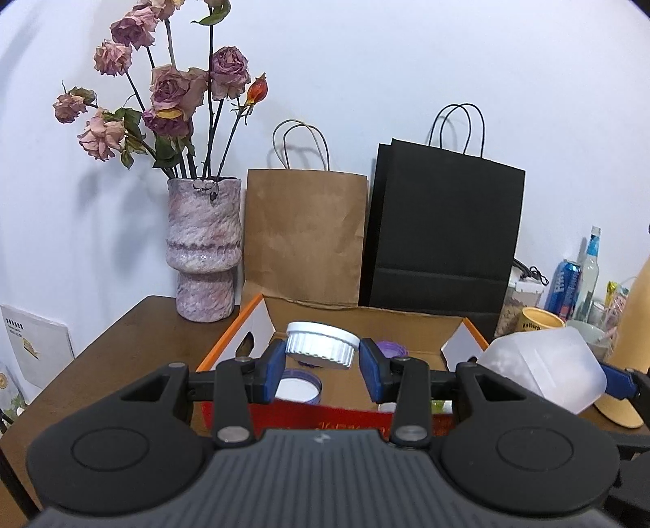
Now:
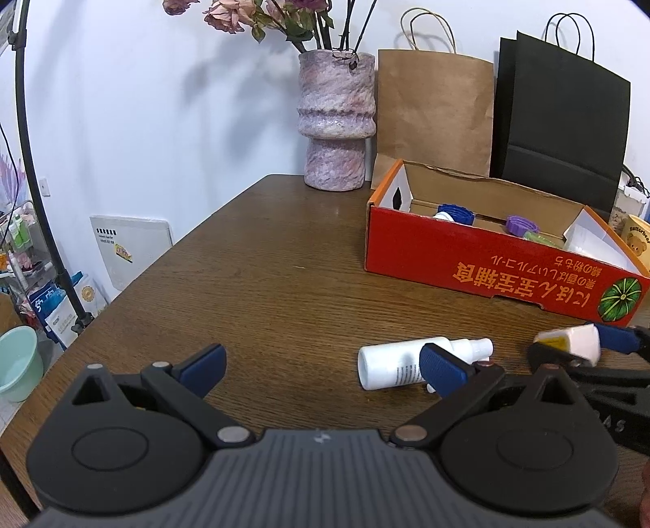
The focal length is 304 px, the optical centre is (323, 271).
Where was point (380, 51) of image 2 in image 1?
[249, 171]
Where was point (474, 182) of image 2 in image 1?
[337, 312]
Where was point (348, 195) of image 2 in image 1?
[215, 325]
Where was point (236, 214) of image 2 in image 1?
[108, 349]
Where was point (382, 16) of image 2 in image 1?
[256, 128]
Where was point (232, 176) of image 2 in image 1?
[119, 290]
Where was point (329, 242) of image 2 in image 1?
hidden
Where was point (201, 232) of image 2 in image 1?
[76, 368]
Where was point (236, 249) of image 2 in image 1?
[100, 394]
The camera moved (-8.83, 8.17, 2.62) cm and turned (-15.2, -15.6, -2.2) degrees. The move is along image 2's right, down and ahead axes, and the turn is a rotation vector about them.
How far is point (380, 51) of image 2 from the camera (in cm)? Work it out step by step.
Same point in image 1: (249, 171)
Lens distortion: too large to triangulate
Depth ≈ 42.4 cm
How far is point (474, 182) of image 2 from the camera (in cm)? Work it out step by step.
Same point in image 1: (337, 312)
Lens distortion: too large to triangulate
Depth ≈ 41.7 cm
